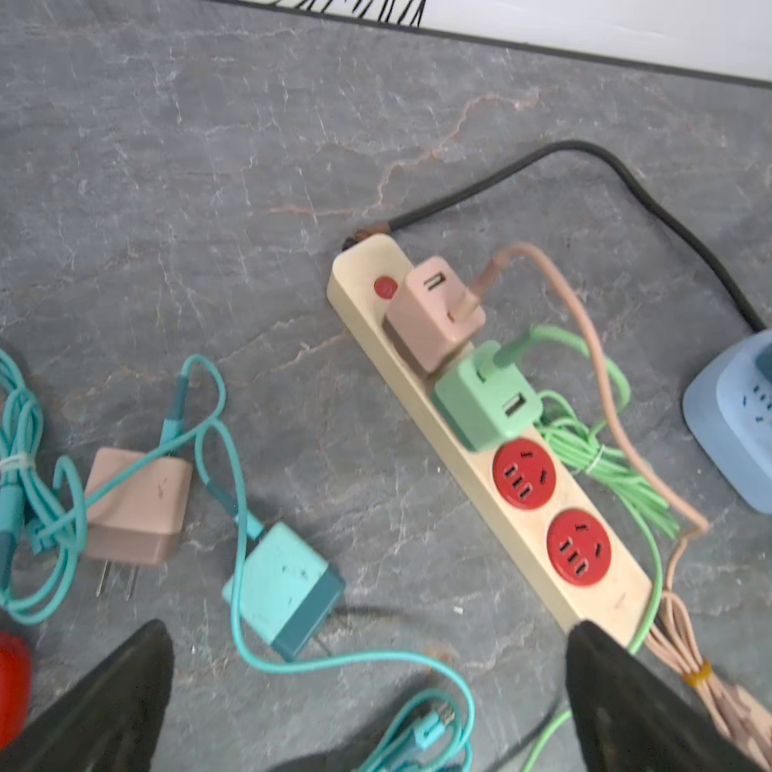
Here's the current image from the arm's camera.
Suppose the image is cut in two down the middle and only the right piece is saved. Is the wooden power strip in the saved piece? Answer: yes
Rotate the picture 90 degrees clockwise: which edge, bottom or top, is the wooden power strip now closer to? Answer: bottom
